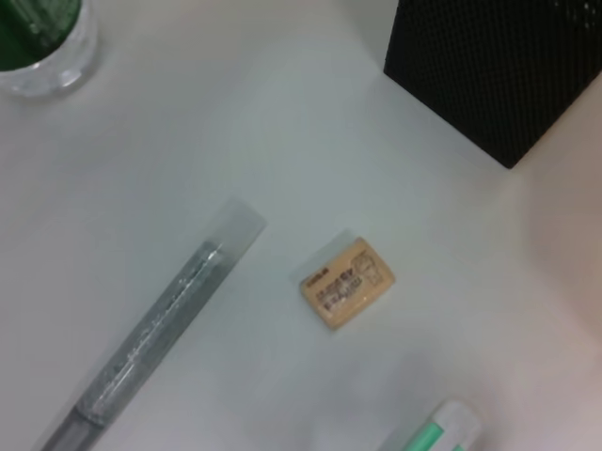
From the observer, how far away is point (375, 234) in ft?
0.760

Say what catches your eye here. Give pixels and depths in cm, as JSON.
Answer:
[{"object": "eraser", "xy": [349, 283], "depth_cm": 21.8}, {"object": "glue stick", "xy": [454, 429], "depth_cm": 20.8}]

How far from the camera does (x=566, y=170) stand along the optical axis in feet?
0.780

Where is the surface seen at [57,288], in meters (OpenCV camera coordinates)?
(-0.099, 0.025, 0.228)

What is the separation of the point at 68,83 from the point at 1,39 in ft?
0.139

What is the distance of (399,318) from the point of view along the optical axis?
0.222 meters

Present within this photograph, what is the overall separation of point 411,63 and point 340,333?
4.40 inches

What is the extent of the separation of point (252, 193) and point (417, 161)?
7.1cm

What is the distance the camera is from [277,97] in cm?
25.0

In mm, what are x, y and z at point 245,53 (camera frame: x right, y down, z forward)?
(-28, -78, 257)

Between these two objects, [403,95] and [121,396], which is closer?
[121,396]

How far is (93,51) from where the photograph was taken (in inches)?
9.90

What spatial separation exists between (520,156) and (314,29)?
4.20 inches

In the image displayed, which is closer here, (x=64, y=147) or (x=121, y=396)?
(x=121, y=396)

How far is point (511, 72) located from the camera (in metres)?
0.197

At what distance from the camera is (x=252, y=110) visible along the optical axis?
0.249 metres

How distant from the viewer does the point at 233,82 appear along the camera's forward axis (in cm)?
25.3
